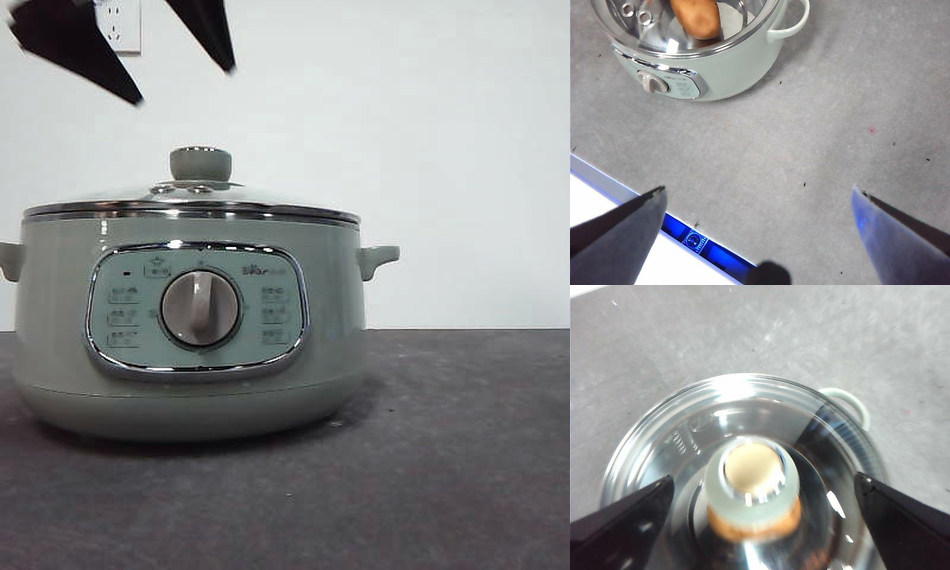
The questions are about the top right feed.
Check: the potato located at column 696, row 17 lies to the left of the end effector? yes
Forward distance along the gripper's axis, fingertips to the potato located at column 696, row 17 (millimetres)? about 254 millimeters
